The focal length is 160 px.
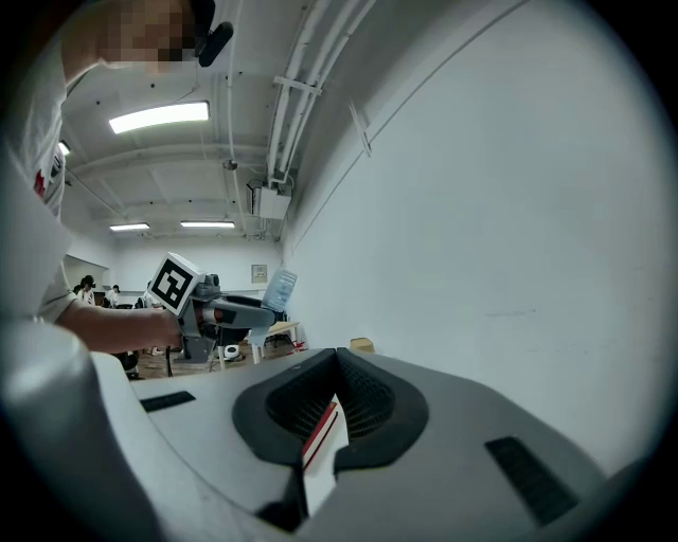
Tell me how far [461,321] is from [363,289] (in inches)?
25.94

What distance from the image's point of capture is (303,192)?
280.2cm

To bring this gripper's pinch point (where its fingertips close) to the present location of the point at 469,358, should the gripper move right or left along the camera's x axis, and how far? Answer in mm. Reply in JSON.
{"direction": "right", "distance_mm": 491}

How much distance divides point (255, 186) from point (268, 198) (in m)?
0.335

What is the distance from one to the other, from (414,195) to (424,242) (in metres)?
0.246

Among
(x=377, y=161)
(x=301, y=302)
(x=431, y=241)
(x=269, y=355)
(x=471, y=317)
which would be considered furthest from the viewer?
(x=269, y=355)

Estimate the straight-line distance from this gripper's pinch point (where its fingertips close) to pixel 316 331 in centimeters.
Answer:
207.6

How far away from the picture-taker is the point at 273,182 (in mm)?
2563

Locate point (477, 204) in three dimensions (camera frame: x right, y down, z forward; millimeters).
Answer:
(496, -226, 441)

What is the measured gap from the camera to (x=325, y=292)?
1.724 meters

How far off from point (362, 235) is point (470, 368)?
0.959 metres

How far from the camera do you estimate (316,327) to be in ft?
6.597

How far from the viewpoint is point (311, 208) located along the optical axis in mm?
2250

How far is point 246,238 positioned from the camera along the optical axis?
15.940 ft

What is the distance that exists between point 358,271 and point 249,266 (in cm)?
474.0

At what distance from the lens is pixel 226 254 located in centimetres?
447.5

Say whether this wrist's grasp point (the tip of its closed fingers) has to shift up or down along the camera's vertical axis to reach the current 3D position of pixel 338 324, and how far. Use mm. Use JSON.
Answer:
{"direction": "down", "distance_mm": 469}

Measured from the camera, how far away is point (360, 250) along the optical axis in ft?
3.713

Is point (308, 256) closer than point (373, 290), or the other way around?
point (373, 290)

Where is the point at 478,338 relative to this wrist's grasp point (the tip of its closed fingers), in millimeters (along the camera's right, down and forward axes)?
(499, 194, 320)

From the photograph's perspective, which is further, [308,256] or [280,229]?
[280,229]

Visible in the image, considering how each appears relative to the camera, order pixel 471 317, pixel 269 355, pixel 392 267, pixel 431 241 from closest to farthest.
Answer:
pixel 471 317, pixel 431 241, pixel 392 267, pixel 269 355

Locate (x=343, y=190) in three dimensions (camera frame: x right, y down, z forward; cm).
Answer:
(5.3, -71.7, 137.8)

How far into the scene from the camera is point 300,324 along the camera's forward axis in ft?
9.413

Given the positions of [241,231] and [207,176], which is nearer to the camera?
[207,176]

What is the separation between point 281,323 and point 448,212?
3.024 meters

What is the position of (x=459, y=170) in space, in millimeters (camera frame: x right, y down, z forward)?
(480, -385, 484)
